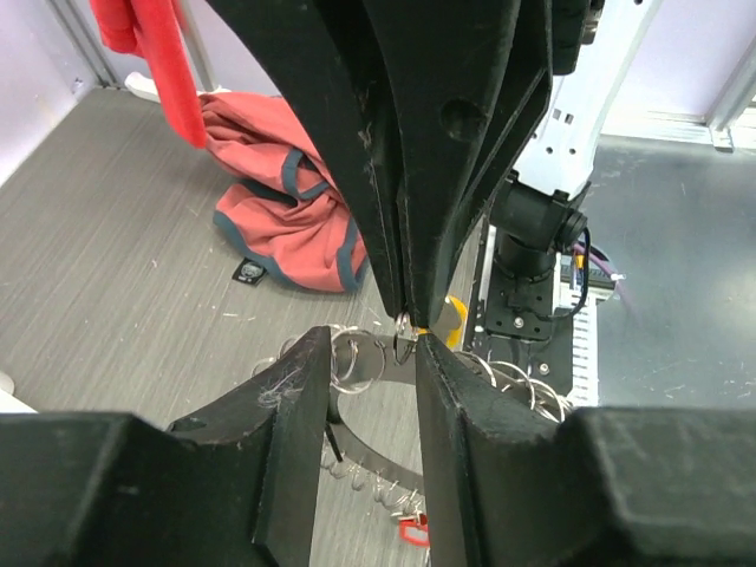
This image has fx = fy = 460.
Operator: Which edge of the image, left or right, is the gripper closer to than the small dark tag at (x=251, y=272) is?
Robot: right
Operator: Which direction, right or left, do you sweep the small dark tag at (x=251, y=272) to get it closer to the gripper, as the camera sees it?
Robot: right
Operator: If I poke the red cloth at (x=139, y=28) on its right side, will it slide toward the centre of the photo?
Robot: no
